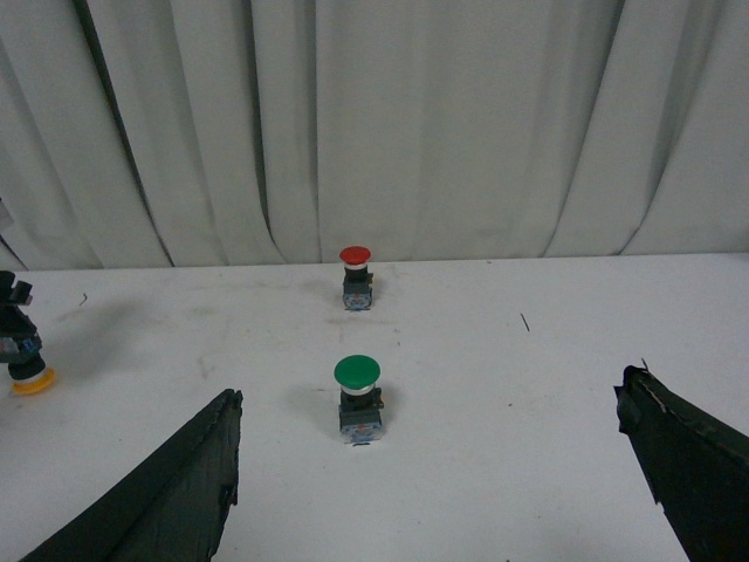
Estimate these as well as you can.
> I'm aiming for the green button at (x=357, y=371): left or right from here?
left
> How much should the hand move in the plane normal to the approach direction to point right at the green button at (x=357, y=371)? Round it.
left: 2 cm and down: 18 cm
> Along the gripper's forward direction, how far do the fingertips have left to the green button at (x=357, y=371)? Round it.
about 22 cm
